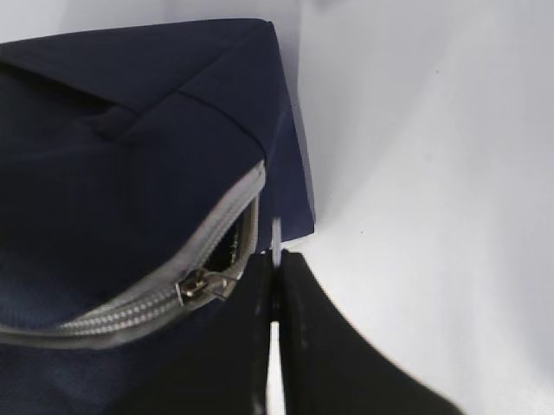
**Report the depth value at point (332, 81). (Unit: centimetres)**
Around 26 centimetres

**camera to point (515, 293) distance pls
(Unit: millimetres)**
Around 239 millimetres

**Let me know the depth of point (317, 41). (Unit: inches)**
Around 10 inches

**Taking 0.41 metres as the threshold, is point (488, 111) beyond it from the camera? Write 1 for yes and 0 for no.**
0

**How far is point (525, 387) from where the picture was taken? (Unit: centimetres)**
Around 25 centimetres

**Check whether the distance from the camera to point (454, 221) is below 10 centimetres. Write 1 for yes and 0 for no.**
0

